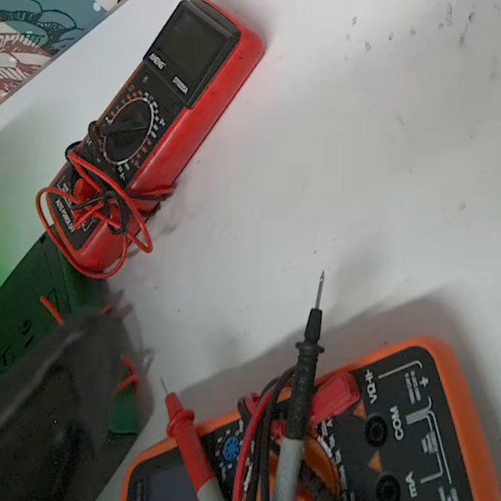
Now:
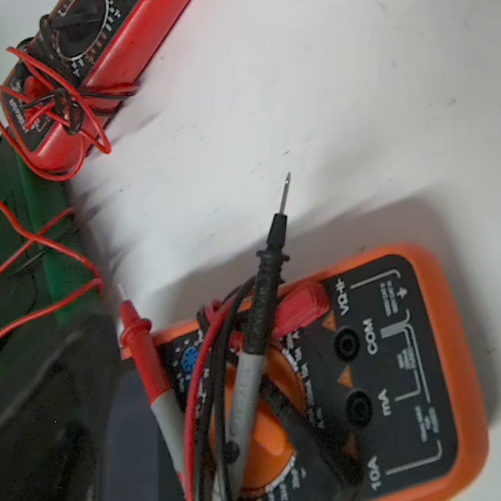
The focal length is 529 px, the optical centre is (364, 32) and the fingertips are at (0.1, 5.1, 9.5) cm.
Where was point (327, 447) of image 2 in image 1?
out of view
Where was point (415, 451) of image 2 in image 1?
out of view
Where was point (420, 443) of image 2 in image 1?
out of view
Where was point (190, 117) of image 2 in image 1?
[224, 218]
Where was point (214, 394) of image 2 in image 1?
[258, 481]
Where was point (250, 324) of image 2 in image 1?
[290, 412]
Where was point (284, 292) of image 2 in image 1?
[319, 382]
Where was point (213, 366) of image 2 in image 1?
[256, 454]
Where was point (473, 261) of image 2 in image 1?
[485, 353]
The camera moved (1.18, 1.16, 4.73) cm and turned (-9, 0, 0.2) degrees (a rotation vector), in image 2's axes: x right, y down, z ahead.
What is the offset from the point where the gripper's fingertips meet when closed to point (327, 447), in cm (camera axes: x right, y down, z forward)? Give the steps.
In image 1: out of view, so can't triangulate
Depth ≈ 17.6 cm
Right of the camera ≈ -1.3 cm
Down from the camera ≈ 12.9 cm
From the fingertips = (right, down, depth) - fingertips = (-1.3, 12.9, 17.6) - (0.1, 5.1, 9.5) = (-1.4, 7.8, 8.1) cm
If I closed now, would that point be between the fingertips? no
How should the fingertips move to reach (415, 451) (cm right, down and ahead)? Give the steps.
In image 1: out of view, so can't triangulate
Depth ≈ 17.2 cm
Right of the camera ≈ 1.6 cm
Down from the camera ≈ 12.7 cm
From the fingertips = (right, down, depth) - fingertips = (1.6, 12.7, 17.2) - (0.1, 5.1, 9.5) = (1.5, 7.6, 7.7) cm
If I closed now, would that point be between the fingertips? no
